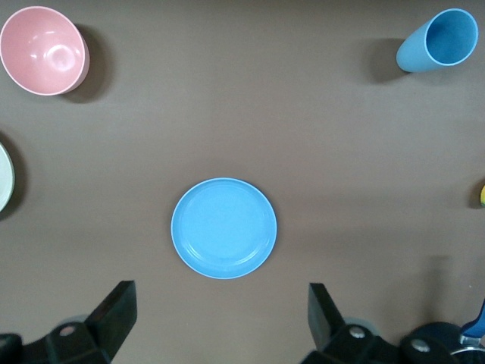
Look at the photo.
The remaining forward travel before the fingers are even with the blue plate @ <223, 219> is 0.40 m.
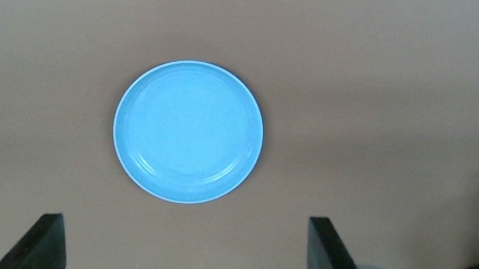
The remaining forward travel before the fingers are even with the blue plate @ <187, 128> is 0.40 m.
